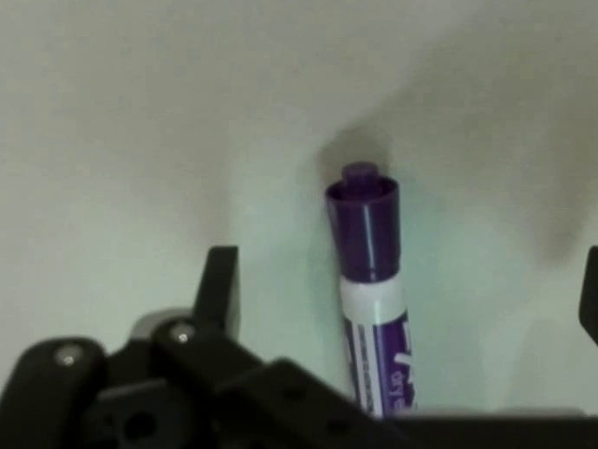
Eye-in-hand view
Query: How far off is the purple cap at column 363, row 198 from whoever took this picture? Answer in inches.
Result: I'd say 6.0 in.
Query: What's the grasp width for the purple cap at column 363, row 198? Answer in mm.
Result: I'd put it at 16 mm.
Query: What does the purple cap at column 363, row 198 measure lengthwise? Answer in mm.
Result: About 30 mm, I think.
